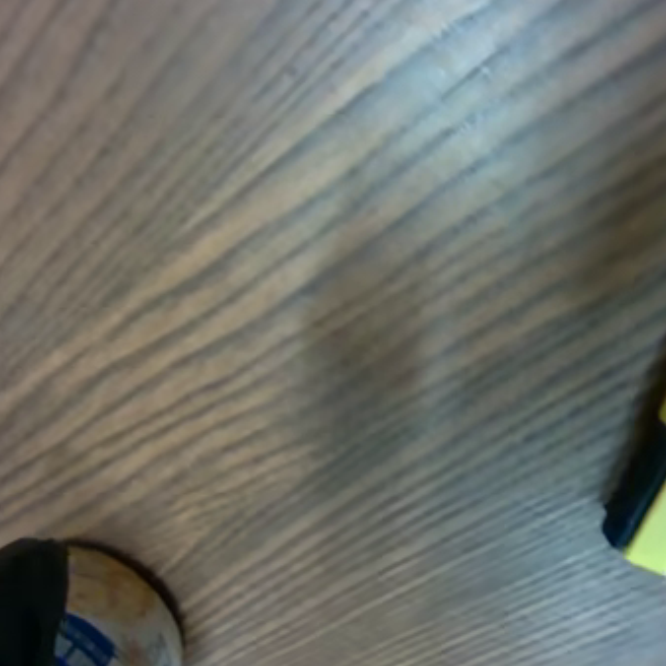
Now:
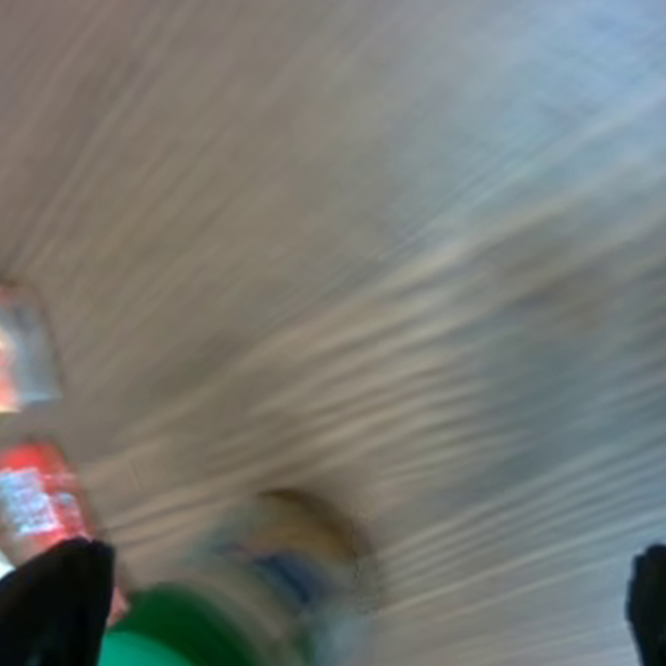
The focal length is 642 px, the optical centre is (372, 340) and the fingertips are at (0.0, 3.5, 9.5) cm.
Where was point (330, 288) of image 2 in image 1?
[92, 300]
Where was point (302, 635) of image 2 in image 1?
out of view
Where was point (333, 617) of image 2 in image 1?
out of view
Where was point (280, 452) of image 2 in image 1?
[64, 495]
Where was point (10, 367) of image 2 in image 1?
out of view
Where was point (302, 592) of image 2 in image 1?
[97, 661]
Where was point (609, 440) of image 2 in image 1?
[415, 440]
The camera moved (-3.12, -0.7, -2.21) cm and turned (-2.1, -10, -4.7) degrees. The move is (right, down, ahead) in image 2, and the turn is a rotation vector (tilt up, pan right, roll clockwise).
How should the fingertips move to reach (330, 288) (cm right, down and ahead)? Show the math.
Match in image 1: (92, 300)
Lens distortion: small
Without the rotation = (92, 300) rotated by (2.1, 10, 4.7) degrees = (221, 262)
Shift in x = 221 - 330 = -109 px
Pixels from centre = 221 - 372 = -151 px
Depth = (focal length * move right - pixels from centre * move ahead) / shift = (642 * (-3.12) - (-151) * (-2.21)) / (-109) = (-2003.04 - 333.71) / (-109) = -2336.75 / (-109) = 21.4 cm
Right of the camera = (x - centre x) * depth / focal length = (330 - 372) * 21.4 / 642 = -1.4 cm
Down from the camera = (y - centre y) * depth / focal length = (288 - 340) * 21.4 / 642 = -1.7 cm
From the fingertips = (right, down, depth) - fingertips = (-1.4, -1.7, 21.4) - (0.0, 3.5, 9.5) = (-1.4, -5.2, 11.9) cm
Between the fingers? no
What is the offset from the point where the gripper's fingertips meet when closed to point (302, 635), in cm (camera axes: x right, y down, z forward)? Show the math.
Match in image 1: out of view, so can't triangulate
Depth: about 20.1 cm
Right of the camera = (x - centre x) * depth / focal length = (302 - 372) * 20.1 / 642 = -2.2 cm
Down from the camera = (y - centre y) * depth / focal length = (635 - 340) * 20.1 / 642 = 9.2 cm
From the fingertips = (right, down, depth) - fingertips = (-2.2, 9.2, 20.1) - (0.0, 3.5, 9.5) = (-2.2, 5.7, 10.6) cm
Between the fingers? no
